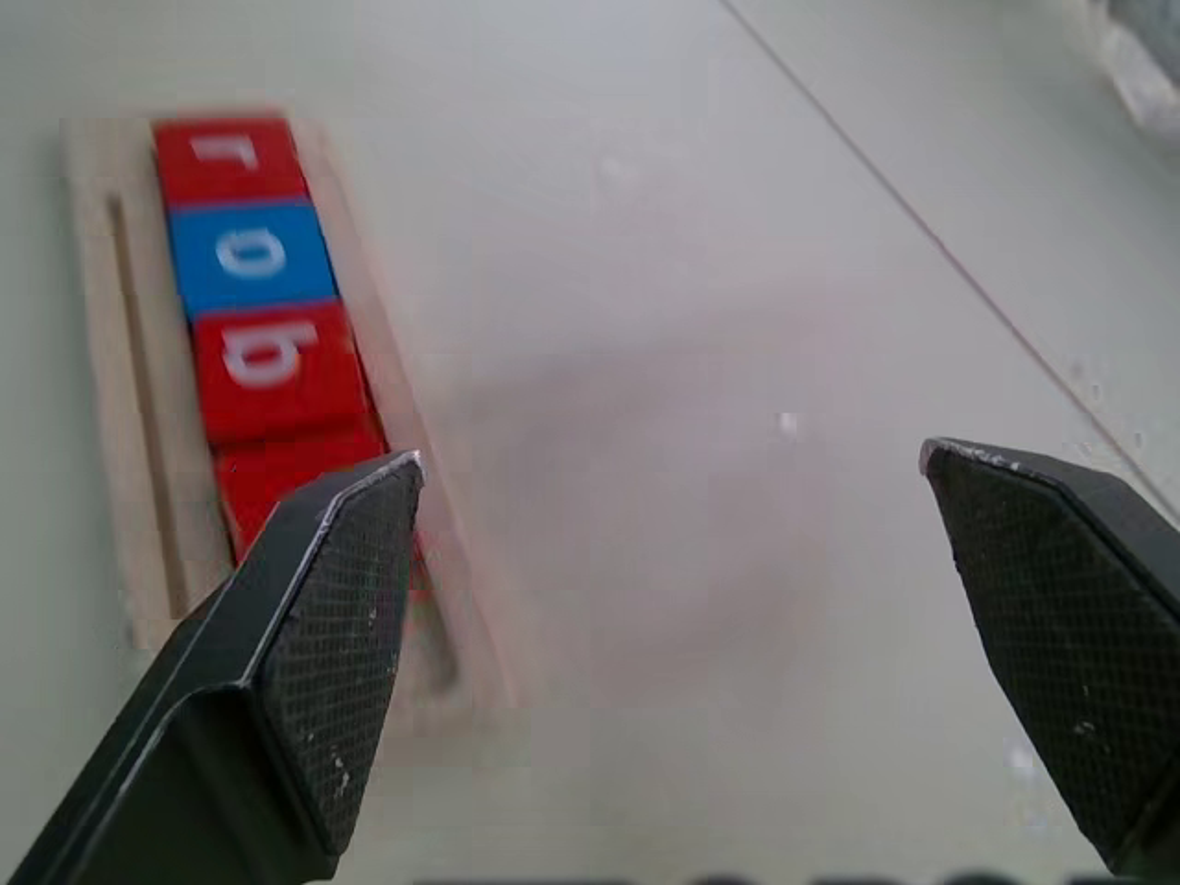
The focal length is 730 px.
Along the image's vertical axis, the pale wooden tray at pixel x=170, y=533 is displaced from the red block at pixel x=277, y=369 in this direction: down.
Considering only the image's vertical axis, the way the pale wooden tray at pixel x=170, y=533 lies from the blue block at pixel x=244, y=257 is down.
